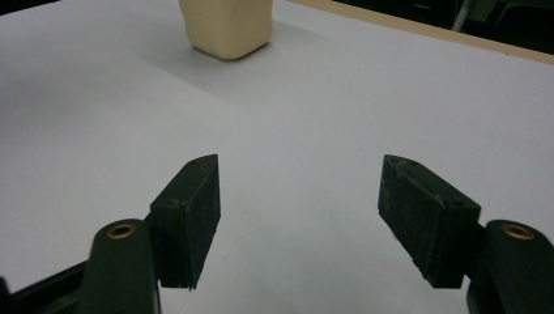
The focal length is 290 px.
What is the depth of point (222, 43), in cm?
29.8
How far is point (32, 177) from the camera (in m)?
0.209
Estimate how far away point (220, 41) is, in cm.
29.6
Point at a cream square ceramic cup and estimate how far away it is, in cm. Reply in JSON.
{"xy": [228, 24], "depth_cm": 28.4}
